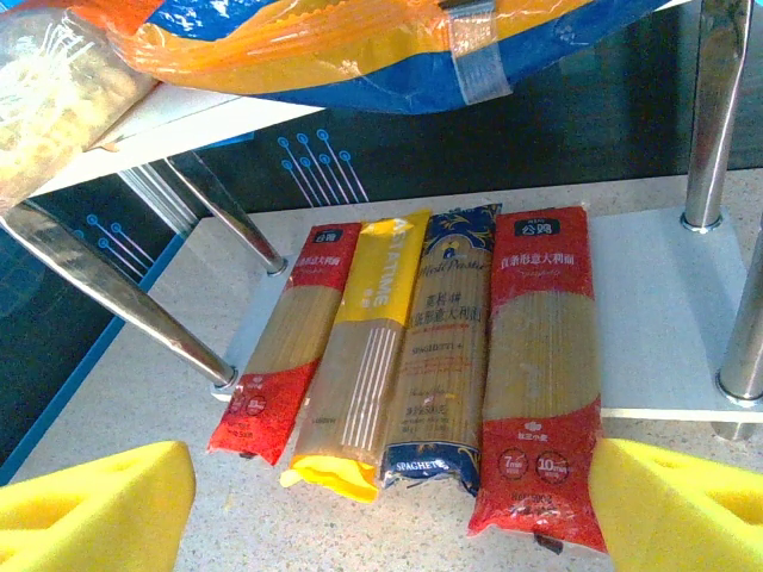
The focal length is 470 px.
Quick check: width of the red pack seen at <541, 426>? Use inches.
approximately 3.1 inches

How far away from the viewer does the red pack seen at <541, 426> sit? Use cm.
approximately 31.4 centimetres

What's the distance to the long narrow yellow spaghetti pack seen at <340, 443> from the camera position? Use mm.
approximately 370 millimetres

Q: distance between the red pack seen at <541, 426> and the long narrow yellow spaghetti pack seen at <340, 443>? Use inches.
approximately 6.1 inches

